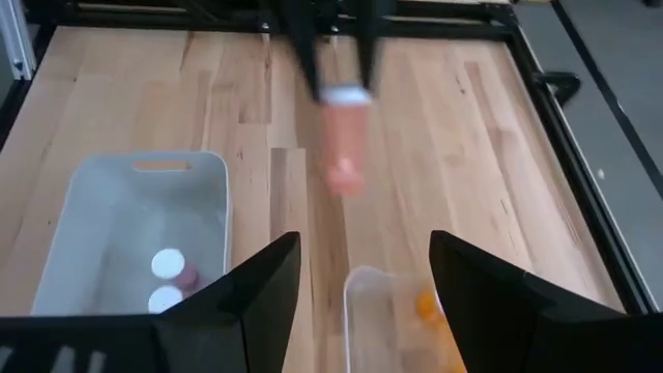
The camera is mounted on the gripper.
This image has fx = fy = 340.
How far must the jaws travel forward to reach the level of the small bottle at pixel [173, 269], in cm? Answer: 15.3 centimetres
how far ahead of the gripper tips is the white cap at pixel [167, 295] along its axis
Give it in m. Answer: 0.134 metres
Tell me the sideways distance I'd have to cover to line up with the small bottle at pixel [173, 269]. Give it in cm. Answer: left 15.7 centimetres
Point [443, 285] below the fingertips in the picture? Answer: yes
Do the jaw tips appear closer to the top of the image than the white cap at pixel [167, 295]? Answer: yes
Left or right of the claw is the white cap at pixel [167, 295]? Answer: left
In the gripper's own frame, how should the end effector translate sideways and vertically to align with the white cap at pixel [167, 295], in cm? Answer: left 15.6 centimetres / down 13.0 centimetres
